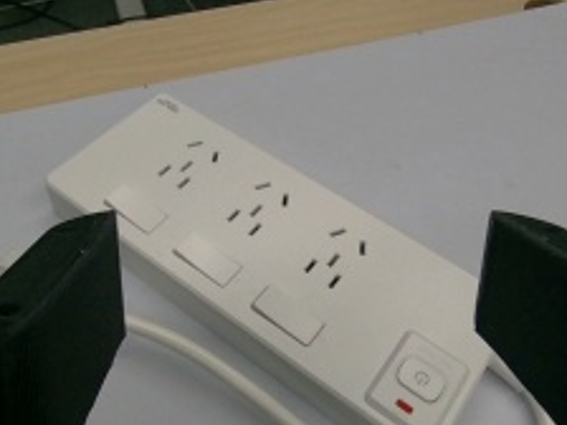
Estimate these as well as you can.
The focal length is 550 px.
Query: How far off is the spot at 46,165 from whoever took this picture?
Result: I'd say 30.1 centimetres.
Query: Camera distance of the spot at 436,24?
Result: Estimated at 44.1 centimetres.
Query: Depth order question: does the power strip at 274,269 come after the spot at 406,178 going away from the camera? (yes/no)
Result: no
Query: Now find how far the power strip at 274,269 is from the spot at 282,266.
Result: ~0.4 centimetres
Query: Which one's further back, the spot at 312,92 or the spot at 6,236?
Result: The spot at 312,92 lies farther out.
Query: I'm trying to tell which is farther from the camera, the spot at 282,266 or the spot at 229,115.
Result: That's the spot at 229,115.
